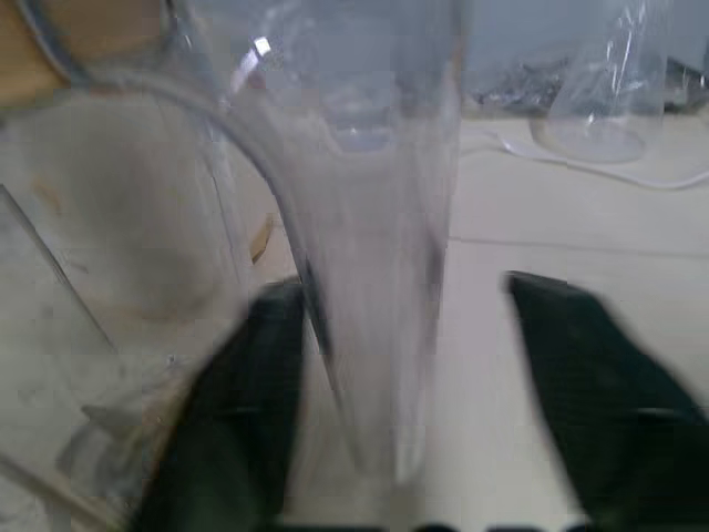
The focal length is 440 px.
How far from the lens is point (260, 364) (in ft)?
0.222

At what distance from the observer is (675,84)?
0.421 m

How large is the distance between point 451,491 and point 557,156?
330mm

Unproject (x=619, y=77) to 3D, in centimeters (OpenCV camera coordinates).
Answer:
(24.5, -17.2, 39.4)

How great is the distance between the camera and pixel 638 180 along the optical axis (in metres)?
0.358

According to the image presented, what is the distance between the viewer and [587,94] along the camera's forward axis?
41.2cm

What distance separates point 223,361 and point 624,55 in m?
0.451

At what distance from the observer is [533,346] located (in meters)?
0.090

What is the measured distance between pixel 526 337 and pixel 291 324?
0.163ft

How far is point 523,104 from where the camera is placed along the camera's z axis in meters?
0.473

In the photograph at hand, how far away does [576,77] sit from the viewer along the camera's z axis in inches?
16.01

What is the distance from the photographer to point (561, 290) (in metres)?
0.085

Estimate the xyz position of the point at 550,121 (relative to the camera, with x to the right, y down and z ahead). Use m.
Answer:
(0.203, -0.147, 0.441)

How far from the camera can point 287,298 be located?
0.083m

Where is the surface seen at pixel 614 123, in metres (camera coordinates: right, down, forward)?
(0.252, -0.137, 0.414)
